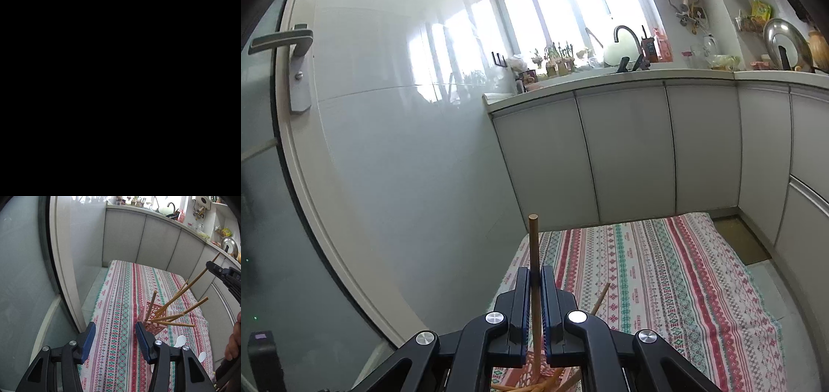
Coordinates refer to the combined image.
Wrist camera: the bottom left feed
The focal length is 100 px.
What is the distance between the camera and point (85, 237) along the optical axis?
50.8 centimetres

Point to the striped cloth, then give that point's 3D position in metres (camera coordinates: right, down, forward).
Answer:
[123, 294], at (0.016, 0.000, 0.444)

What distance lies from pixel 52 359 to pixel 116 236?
1096 millimetres

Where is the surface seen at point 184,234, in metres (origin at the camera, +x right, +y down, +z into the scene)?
(0.717, -0.675, 0.758)

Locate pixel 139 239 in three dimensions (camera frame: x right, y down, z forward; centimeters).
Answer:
(20.3, -58.2, 91.4)

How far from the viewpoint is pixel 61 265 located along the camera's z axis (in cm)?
18.3

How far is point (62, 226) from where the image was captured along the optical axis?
0.447 ft

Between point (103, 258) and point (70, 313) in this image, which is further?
point (103, 258)

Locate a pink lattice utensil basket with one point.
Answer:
(152, 316)

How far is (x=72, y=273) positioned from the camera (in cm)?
24.6

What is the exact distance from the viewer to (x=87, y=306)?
75.0cm

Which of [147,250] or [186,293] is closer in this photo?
[186,293]

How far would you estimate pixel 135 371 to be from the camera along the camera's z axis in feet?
0.711

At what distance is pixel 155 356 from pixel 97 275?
104.6 cm

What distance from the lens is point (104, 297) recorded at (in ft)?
1.323

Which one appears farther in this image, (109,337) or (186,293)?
(186,293)

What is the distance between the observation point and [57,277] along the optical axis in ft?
0.583

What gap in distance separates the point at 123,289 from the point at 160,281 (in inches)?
10.75

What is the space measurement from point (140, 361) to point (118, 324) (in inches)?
5.78

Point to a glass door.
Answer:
(23, 275)
